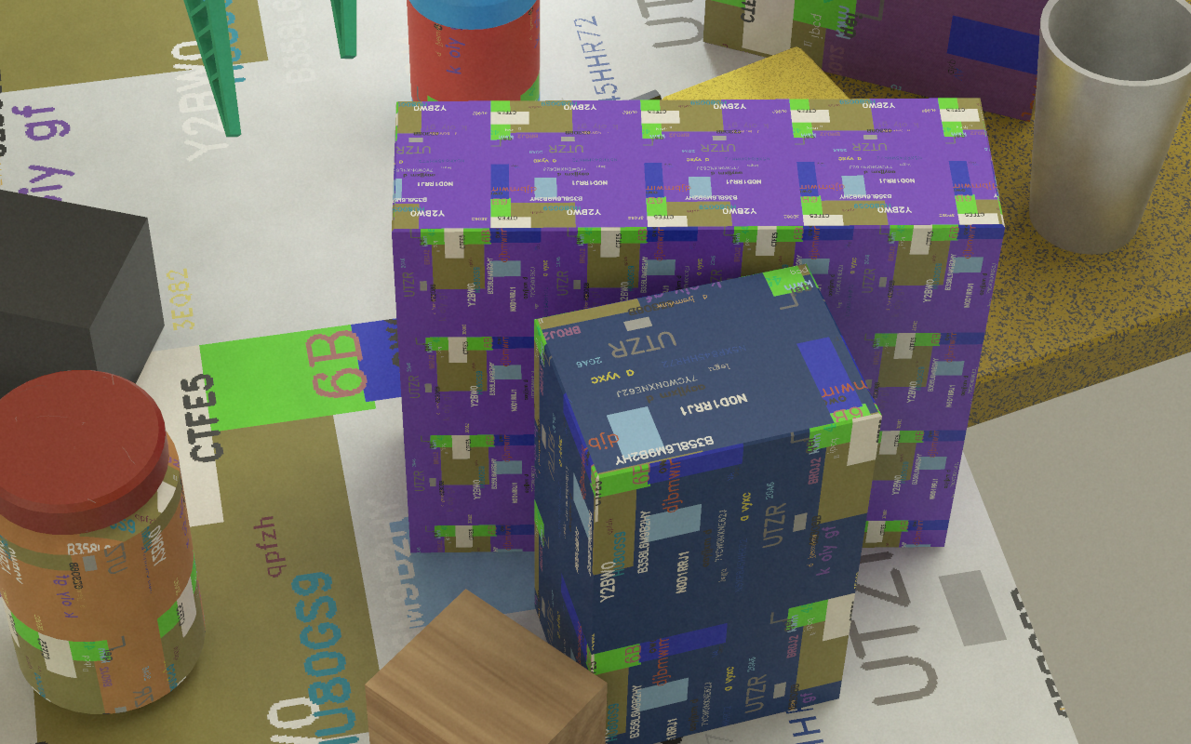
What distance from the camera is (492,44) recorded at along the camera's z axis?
1.048 m

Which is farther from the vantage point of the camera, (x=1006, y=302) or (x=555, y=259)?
(x=1006, y=302)

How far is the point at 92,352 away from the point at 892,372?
0.297 metres

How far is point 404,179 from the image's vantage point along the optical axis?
84.1 centimetres

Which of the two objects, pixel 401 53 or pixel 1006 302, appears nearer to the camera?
pixel 1006 302

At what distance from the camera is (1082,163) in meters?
1.020

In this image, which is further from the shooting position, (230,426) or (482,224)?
(230,426)

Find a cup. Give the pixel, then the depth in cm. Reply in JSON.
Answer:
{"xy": [1104, 118], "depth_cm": 99.7}

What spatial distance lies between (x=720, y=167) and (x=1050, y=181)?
0.241 meters

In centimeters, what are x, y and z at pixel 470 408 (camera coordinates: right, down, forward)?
(-4.3, 1.3, 89.0)

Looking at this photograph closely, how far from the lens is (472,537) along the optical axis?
943 mm

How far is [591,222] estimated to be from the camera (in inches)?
32.62

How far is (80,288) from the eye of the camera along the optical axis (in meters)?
0.955

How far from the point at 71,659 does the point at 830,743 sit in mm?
263

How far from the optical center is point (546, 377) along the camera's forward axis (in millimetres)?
820

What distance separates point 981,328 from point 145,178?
0.392m

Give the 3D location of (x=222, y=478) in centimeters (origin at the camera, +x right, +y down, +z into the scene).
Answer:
(-14.1, 4.0, 97.3)

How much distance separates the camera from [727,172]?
2.774ft
